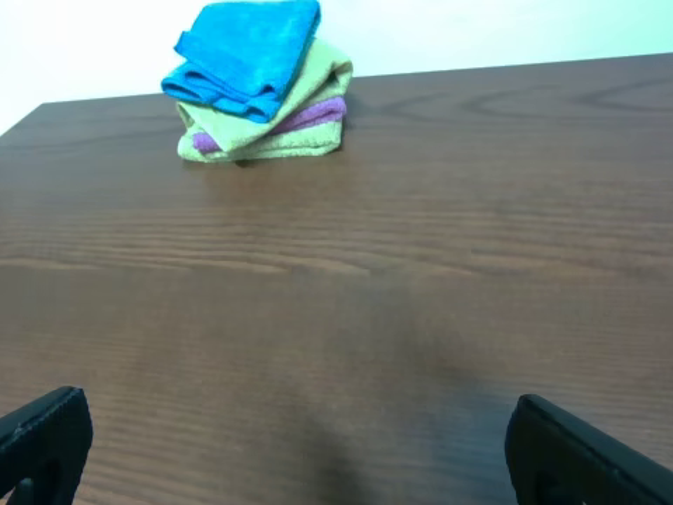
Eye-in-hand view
what depth is the spot at pixel column 196, row 399 at
Round it. 10 inches
The spot at pixel column 204, row 323 is how far from the camera? Round it. 12 inches
Which one is closer to the lens, the spot at pixel column 335, row 406 or the spot at pixel column 191, row 190, in this image? the spot at pixel column 335, row 406
Is the spot at pixel column 628, row 414 in front of the spot at pixel column 529, row 236, as seen from the camera? Return a boolean. true
depth from camera for the spot at pixel column 233, row 173
Round it. 17 inches
What distance is there between the spot at pixel column 233, row 173 and the spot at pixel column 204, row 323? Round it. 7 inches
